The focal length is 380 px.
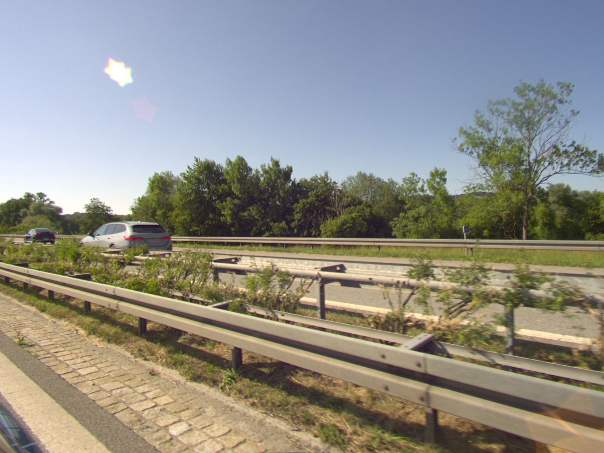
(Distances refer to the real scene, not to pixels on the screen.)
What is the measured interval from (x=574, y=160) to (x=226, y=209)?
3897 centimetres

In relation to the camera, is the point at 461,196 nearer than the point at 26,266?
No

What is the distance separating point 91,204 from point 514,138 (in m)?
66.0

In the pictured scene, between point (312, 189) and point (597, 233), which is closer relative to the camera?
point (597, 233)

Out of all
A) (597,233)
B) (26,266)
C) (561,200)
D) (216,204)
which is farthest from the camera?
(216,204)

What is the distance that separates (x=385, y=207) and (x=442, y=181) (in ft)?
56.4

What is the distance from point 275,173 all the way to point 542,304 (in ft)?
162

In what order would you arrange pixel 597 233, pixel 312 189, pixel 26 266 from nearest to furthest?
pixel 26 266 → pixel 597 233 → pixel 312 189

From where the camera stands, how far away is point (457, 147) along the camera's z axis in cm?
3736

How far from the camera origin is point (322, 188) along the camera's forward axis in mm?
51561

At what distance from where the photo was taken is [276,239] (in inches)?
835

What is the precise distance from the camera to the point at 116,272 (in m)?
10.3

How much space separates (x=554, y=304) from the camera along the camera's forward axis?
2771 millimetres

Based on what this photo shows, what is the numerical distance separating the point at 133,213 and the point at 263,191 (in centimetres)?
3293

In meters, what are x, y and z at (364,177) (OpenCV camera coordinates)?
(9.48, -7.21, 57.86)

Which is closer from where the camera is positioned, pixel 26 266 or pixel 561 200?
pixel 26 266

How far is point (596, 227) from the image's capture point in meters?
30.0

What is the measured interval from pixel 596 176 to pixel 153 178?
180 feet

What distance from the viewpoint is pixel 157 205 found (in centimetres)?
5722

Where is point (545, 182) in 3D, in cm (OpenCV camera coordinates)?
(2331, -405, 3646)

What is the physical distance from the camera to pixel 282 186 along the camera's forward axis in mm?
52540

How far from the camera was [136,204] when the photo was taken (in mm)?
61862

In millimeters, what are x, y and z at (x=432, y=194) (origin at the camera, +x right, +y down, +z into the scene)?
(12749, -2995, 37094)
